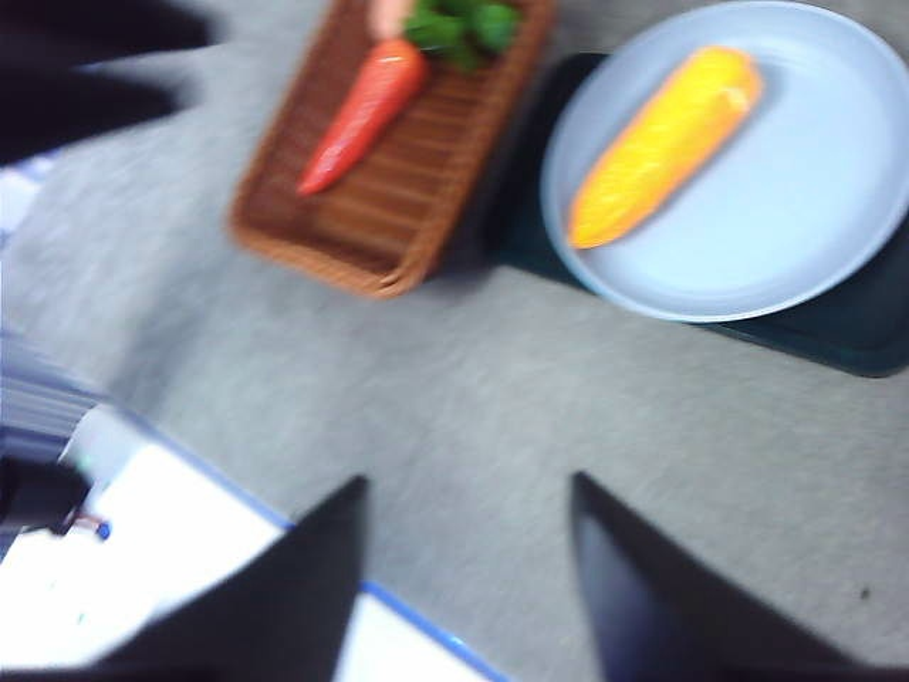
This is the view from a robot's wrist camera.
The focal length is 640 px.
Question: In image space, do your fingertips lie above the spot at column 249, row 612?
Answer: Yes.

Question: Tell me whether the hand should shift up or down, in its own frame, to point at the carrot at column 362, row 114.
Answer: Up.

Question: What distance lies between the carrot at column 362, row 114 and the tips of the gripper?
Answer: Roughly 41.3 cm.

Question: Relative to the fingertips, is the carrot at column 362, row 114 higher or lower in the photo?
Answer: Higher.

